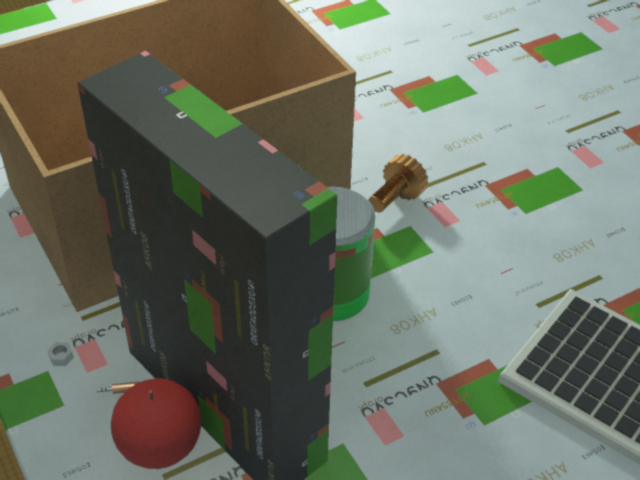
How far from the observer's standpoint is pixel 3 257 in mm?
990

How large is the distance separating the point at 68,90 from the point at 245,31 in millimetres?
201

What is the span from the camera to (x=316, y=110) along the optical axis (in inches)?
36.78

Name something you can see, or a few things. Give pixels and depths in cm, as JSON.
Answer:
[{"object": "bolt", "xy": [400, 182], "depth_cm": 102.8}, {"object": "nut", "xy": [58, 349], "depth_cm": 90.4}]

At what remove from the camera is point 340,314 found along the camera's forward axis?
0.927 metres

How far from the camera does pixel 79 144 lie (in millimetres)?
1067

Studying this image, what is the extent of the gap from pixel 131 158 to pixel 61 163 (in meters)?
0.413

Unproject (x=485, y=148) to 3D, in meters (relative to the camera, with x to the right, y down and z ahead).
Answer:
(0.184, -0.102, 1.117)

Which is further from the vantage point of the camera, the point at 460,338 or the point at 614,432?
the point at 460,338

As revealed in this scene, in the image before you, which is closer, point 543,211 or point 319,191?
point 319,191

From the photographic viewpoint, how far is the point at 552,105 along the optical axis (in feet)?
3.850

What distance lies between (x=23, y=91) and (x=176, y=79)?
1.155ft

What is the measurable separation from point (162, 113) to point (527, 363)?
0.408m

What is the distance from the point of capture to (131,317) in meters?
0.854

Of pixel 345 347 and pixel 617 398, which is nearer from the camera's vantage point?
pixel 617 398

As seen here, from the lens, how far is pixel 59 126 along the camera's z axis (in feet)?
3.408

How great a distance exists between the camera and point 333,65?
3.130 feet

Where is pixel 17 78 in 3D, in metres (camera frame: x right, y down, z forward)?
(-0.294, -0.157, 0.977)
